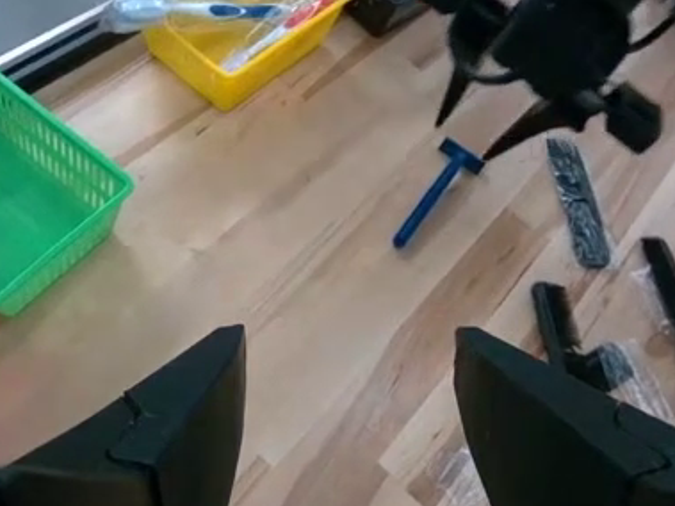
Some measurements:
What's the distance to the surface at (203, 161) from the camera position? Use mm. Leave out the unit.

429

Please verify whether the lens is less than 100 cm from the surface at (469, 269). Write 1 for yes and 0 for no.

1

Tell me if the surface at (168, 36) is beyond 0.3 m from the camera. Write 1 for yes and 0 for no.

1

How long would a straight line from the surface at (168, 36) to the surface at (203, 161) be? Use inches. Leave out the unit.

3.6

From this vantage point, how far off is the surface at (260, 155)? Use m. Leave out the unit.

0.444

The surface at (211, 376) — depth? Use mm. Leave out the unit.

80

